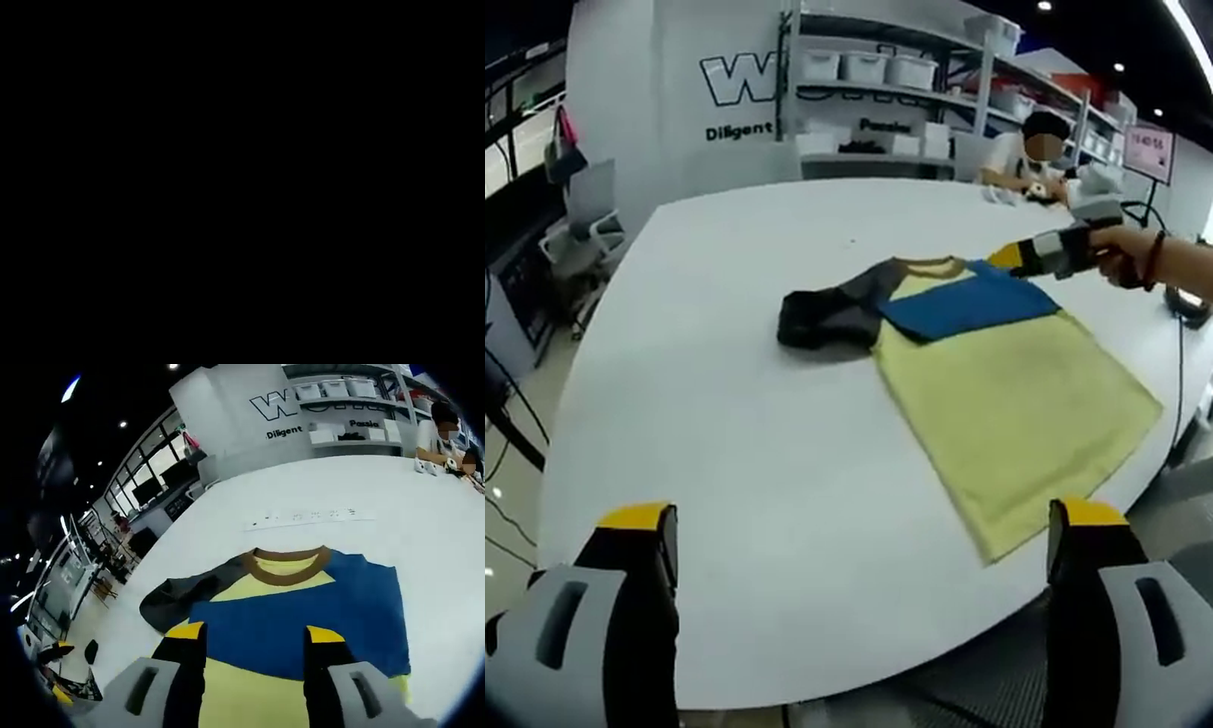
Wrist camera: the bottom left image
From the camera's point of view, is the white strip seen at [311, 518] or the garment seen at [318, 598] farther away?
The white strip, I'd say.
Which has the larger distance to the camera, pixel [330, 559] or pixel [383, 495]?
Pixel [383, 495] is deeper.
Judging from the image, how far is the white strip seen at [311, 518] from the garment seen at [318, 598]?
approx 0.196 metres
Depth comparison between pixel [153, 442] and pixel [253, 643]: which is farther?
Looks like pixel [153, 442].
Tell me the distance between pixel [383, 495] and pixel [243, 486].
Approximately 0.571 metres.
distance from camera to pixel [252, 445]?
It's 2.055 metres away.
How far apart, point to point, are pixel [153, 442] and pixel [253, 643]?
Roughly 4.420 metres.
